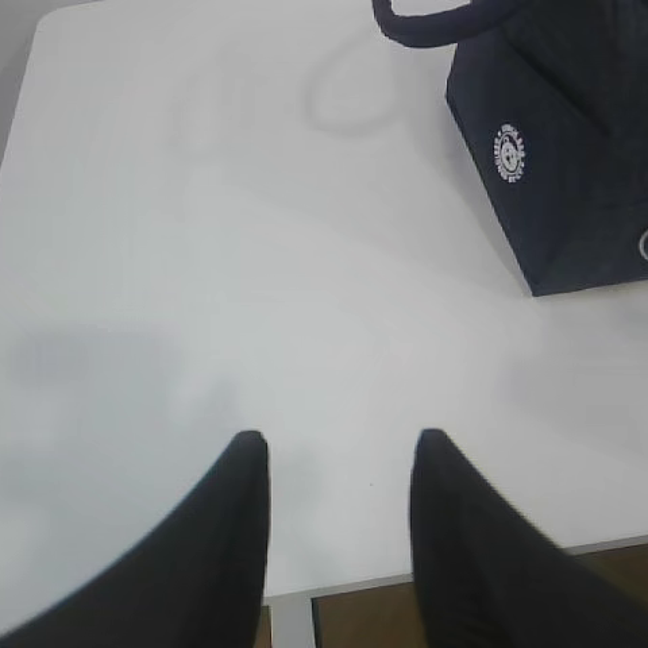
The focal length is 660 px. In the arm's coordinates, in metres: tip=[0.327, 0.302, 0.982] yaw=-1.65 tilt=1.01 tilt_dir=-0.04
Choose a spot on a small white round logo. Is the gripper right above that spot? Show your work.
Small white round logo: at (510, 151)
Going straight down, the gripper lands: below the image
Error right in the image ~ 0.090 m
Error up in the image ~ 0.247 m
Image right, in the arm's axes = (cos(yaw), sin(yaw)) = (cos(-1.65), sin(-1.65)) = (-0.079, -0.997)
Image up, in the arm's axes = (-sin(yaw), cos(yaw)) = (0.997, -0.079)
Move = error right * image right + error up * image up = 0.090 * (-0.079, -0.997) + 0.247 * (0.997, -0.079) = (0.239, -0.109) m
New position = tip + move = (0.327, 0.302) + (0.239, -0.109) = (0.566, 0.193) m
Distance to move = sqrt(0.239**2 + (-0.109)**2) = 0.263 m
Lined up (within 0.02 m)? 0.263 >= 0.02, so no
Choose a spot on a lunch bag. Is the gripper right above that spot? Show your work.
Lunch bag: at (583, 149)
Going straight down, the gripper lands: below the image
Error right in the image ~ 0.110 m
Error up in the image ~ 0.202 m
Image right, in the arm's axes = (cos(yaw), sin(yaw)) = (cos(-1.65), sin(-1.65)) = (-0.079, -0.997)
Image up, in the arm's axes = (-sin(yaw), cos(yaw)) = (0.997, -0.079)
Move = error right * image right + error up * image up = 0.110 * (-0.079, -0.997) + 0.202 * (0.997, -0.079) = (0.193, -0.126) m
New position = tip + move = (0.327, 0.302) + (0.193, -0.126) = (0.520, 0.176) m
Distance to move = sqrt(0.193**2 + (-0.126)**2) = 0.230 m
Lined up (within 0.02 m)? 0.230 >= 0.02, so no
